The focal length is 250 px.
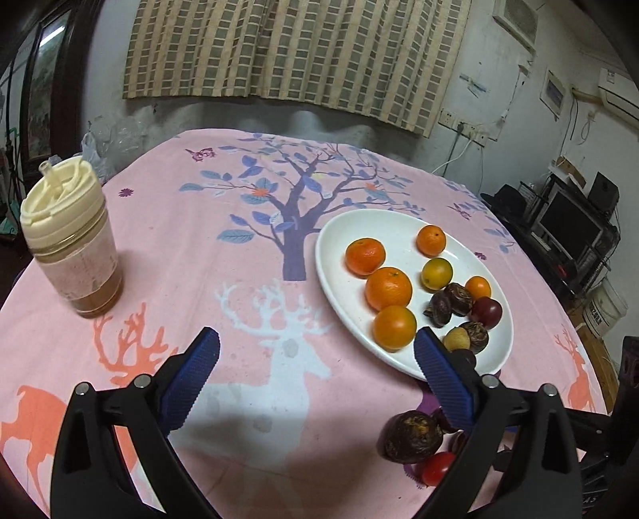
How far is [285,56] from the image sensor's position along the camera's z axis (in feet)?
2.13

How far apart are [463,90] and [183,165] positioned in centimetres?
126.4

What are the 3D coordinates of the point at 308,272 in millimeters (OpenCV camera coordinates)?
(-8, 10, 257)

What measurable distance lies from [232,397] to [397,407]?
0.414ft

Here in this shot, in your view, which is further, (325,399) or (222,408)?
(325,399)

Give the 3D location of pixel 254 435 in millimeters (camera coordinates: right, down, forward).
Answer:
(-41, 113, 129)

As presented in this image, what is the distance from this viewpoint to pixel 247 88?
2.264 feet

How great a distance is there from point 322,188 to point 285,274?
0.22 meters

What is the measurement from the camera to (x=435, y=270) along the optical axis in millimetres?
256

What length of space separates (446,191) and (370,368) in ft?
1.99

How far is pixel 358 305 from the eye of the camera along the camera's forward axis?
0.756 feet

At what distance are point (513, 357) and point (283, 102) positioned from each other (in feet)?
3.66

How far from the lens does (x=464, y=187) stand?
2.263ft

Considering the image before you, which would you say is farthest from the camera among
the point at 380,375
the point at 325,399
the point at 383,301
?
the point at 383,301

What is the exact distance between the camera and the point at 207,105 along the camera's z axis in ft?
2.76

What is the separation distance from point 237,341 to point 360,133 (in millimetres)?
1078

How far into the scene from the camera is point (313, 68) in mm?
774

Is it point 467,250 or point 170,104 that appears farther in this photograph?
point 170,104

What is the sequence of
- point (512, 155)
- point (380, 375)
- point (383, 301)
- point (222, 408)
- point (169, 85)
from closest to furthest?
point (222, 408) < point (380, 375) < point (383, 301) < point (169, 85) < point (512, 155)

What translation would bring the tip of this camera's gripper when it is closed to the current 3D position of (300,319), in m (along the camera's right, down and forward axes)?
(-0.013, 0.014, 0.081)

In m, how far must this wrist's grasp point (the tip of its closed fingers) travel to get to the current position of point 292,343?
0.07

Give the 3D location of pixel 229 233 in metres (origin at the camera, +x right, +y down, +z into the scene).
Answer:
(-0.101, -0.035, 0.274)

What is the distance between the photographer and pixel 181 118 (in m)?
0.86

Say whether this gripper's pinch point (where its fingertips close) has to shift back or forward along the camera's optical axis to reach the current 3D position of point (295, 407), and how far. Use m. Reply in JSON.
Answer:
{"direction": "forward", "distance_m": 0.021}

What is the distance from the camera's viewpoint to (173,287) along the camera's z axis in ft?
0.65

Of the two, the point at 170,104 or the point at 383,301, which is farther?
the point at 170,104

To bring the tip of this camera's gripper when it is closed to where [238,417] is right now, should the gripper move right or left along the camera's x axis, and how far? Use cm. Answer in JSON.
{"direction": "left", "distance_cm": 5.2}
